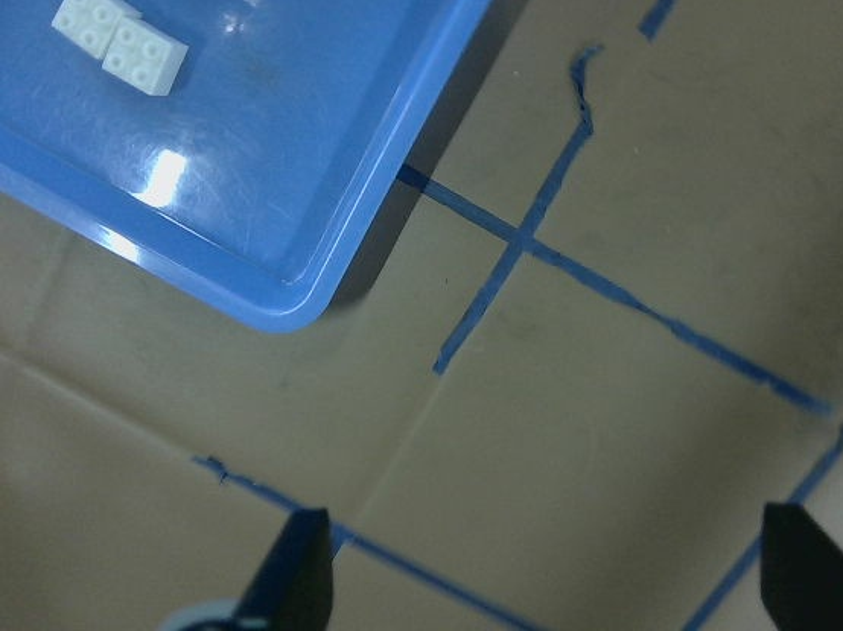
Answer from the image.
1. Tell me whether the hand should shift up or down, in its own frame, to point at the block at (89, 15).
up
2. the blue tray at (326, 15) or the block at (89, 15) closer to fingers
the blue tray
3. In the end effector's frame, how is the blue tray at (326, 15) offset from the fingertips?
10.6 cm left, 17.2 cm up, 26.2 cm forward
